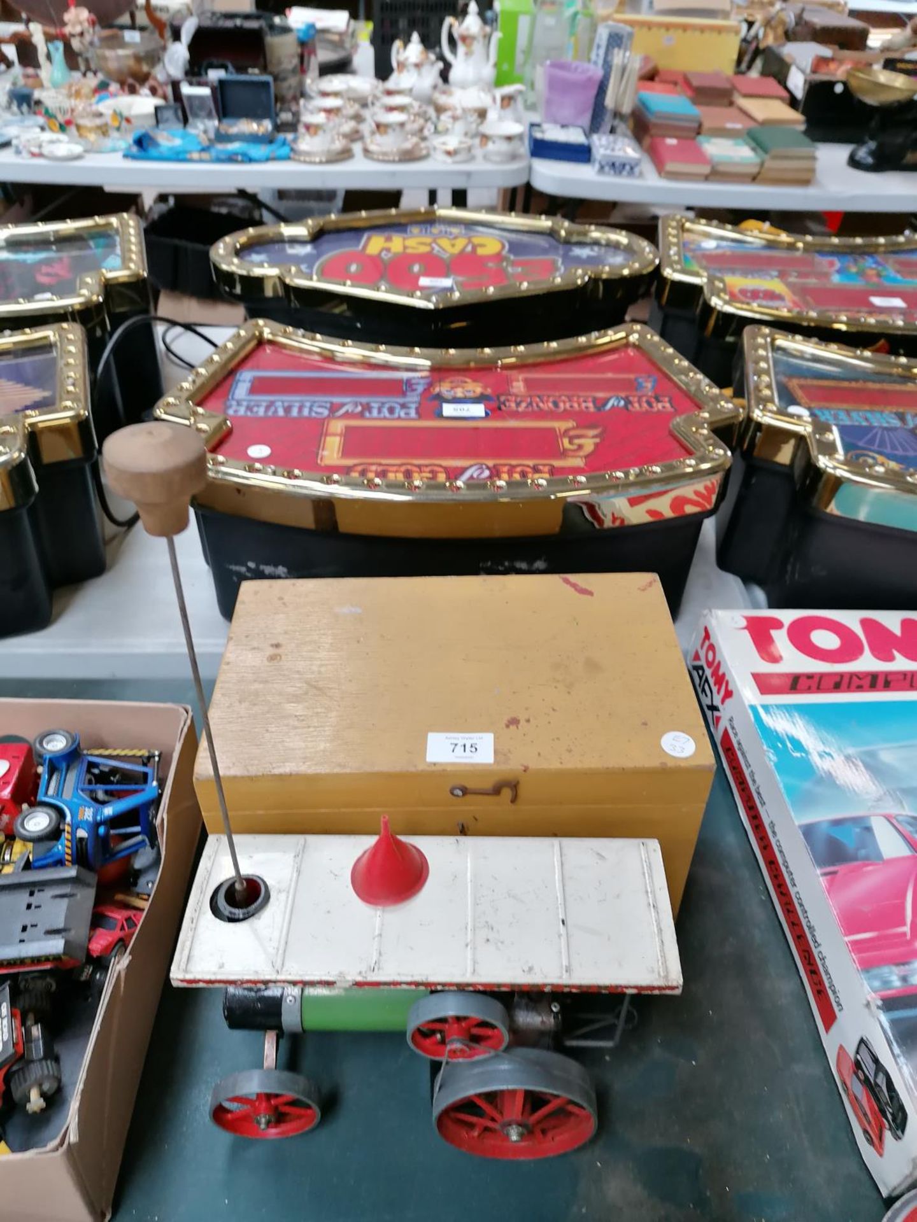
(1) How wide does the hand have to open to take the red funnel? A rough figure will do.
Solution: 3cm, roughly.
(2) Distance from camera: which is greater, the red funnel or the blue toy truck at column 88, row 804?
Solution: Probably the blue toy truck.
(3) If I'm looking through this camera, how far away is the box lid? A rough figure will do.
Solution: Roughly 59cm from the viewpoint.
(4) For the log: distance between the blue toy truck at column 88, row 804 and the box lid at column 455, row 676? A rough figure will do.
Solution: It comes to 23cm.
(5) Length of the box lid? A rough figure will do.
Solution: I'd guess 25cm.
